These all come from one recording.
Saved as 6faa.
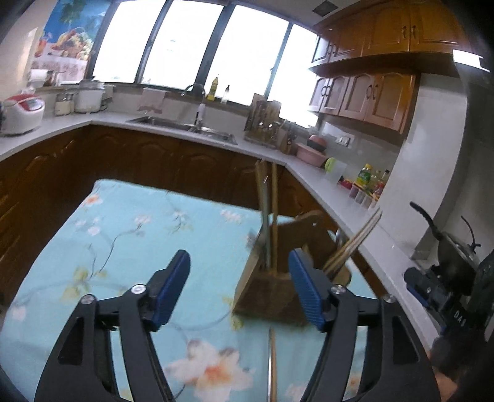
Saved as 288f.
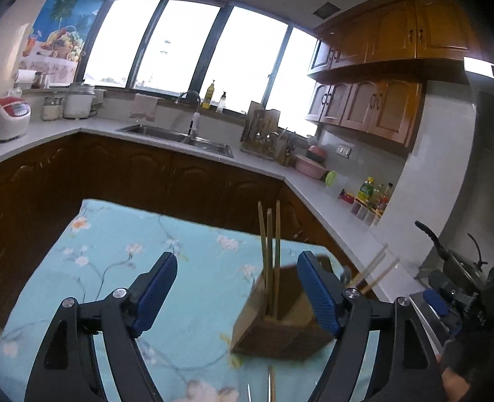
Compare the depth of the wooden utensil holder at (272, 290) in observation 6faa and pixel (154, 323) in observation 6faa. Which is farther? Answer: The wooden utensil holder at (272, 290) in observation 6faa.
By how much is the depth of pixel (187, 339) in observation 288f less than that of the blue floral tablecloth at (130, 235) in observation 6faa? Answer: 0.10 meters.
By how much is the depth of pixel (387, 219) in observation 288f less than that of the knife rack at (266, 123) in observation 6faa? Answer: 0.68 meters.
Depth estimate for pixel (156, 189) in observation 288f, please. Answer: 1.16 meters.
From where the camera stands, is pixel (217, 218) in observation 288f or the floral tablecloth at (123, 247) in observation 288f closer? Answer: The floral tablecloth at (123, 247) in observation 288f.
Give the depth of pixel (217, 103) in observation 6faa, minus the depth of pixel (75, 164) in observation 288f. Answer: 0.57 meters.
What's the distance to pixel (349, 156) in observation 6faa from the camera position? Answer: 1.34 meters.
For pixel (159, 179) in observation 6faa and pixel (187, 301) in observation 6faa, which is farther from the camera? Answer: Pixel (159, 179) in observation 6faa.
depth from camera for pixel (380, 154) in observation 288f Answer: 1.12 meters.
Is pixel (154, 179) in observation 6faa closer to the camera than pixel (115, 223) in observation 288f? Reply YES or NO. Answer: NO.
